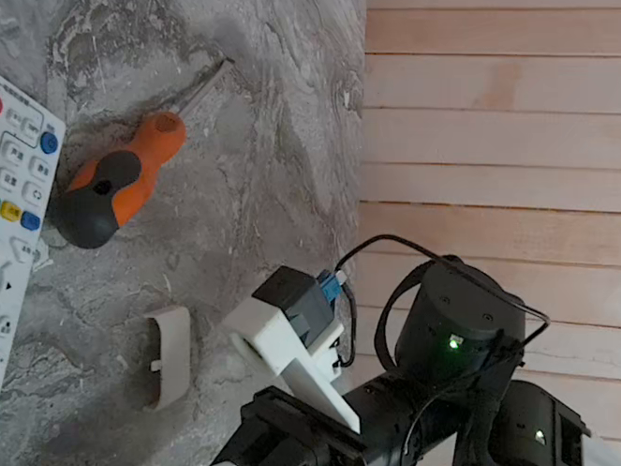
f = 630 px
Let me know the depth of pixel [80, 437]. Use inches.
roughly 13.5 inches
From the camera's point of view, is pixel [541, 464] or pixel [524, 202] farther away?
pixel [524, 202]
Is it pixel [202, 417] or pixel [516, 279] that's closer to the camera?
pixel [202, 417]
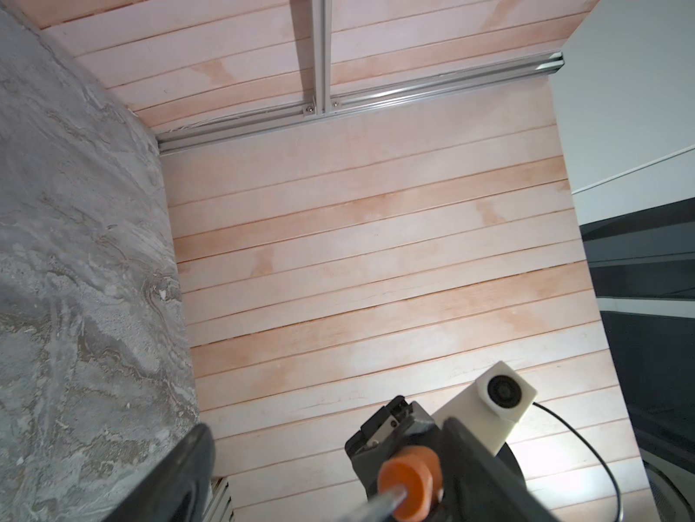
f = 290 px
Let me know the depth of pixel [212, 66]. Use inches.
roughly 20.6 inches
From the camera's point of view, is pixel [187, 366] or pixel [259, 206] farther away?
pixel [259, 206]
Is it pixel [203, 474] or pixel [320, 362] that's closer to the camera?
pixel [203, 474]
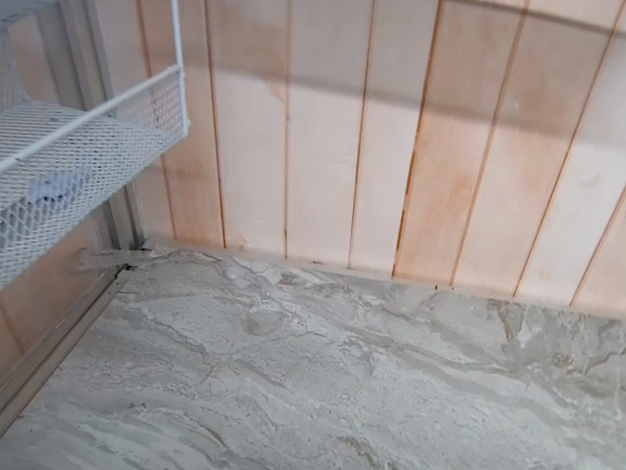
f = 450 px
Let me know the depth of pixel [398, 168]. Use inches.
roughly 17.3 inches
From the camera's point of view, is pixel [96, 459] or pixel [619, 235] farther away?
pixel [619, 235]
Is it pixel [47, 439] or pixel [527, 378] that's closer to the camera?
pixel [47, 439]
